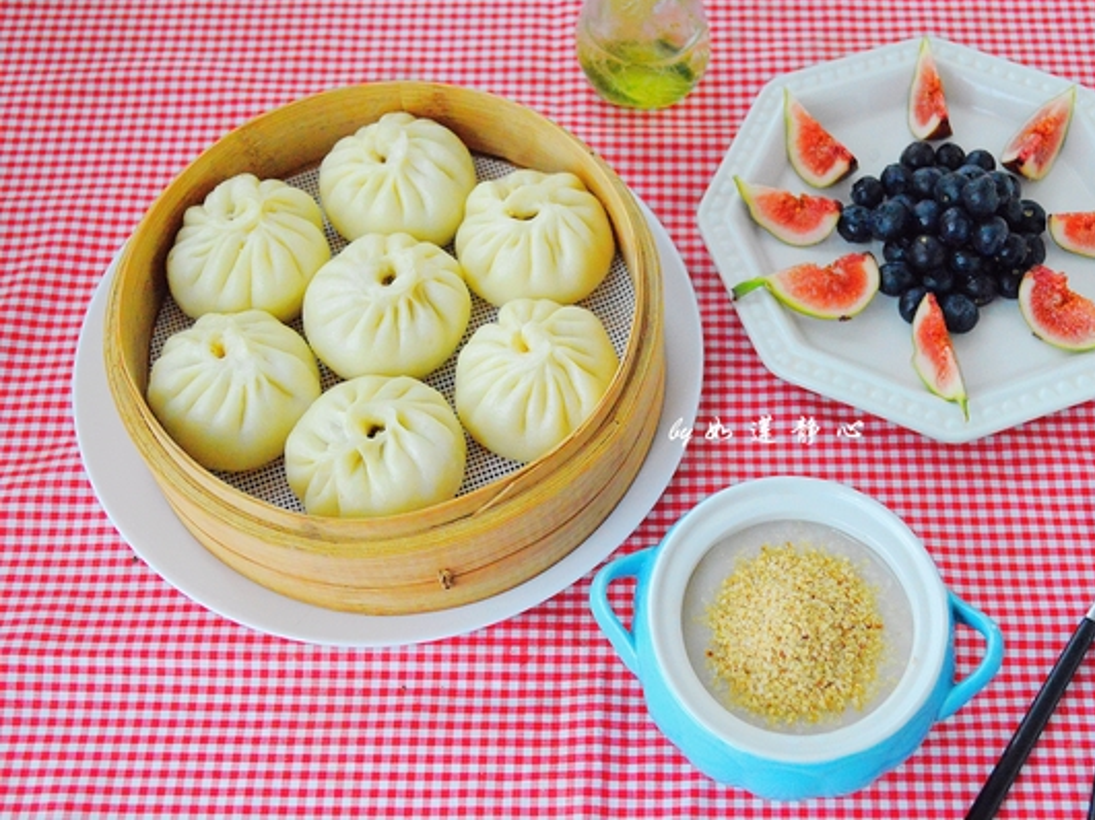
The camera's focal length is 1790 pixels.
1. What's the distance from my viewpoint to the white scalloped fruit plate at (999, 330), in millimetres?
859 millimetres.
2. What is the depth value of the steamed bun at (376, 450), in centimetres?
75.0 centimetres.
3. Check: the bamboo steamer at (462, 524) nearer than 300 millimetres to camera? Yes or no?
No.
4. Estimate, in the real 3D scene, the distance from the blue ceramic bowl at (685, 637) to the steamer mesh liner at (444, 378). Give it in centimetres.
17.3 centimetres.
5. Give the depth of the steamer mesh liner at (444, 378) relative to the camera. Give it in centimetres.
81.8 centimetres.
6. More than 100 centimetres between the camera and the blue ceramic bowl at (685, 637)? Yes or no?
No.
